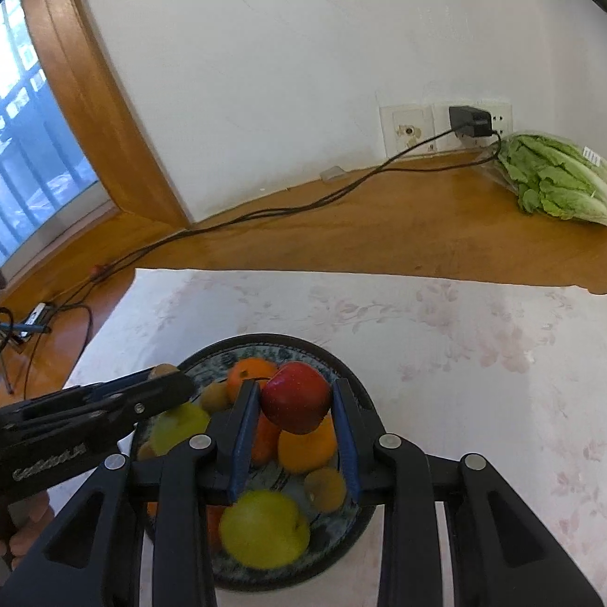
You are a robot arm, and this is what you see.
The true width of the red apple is 0.026m.
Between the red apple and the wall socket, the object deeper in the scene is the wall socket.
